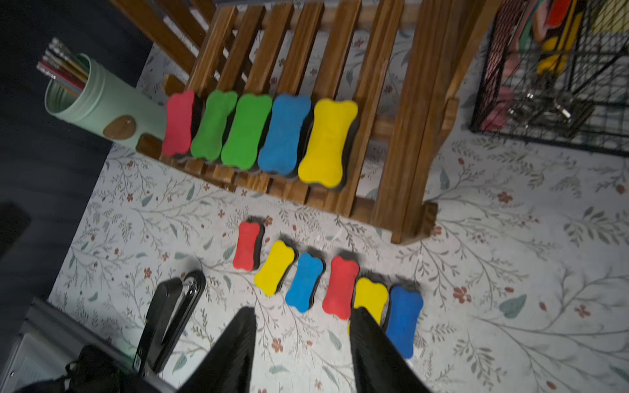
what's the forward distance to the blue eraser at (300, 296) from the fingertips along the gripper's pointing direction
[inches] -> Around 5.9 inches forward.
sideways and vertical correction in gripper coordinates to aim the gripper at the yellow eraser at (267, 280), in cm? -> Move 5.6 centimetres to the left and 16.4 centimetres down.
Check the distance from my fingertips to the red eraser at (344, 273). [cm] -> About 21.2 centimetres from the red eraser at (344, 273).
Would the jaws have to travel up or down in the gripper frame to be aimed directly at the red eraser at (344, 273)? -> For pointing at the red eraser at (344, 273), the required vertical shift in the gripper's frame is down.
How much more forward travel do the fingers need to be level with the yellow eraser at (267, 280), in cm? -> 17.2 centimetres along the approach axis.
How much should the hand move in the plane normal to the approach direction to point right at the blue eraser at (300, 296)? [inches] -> In the tool frame, pointing the fingers straight at the blue eraser at (300, 296) calls for a shift of 0.3 inches to the left and 6.6 inches down.
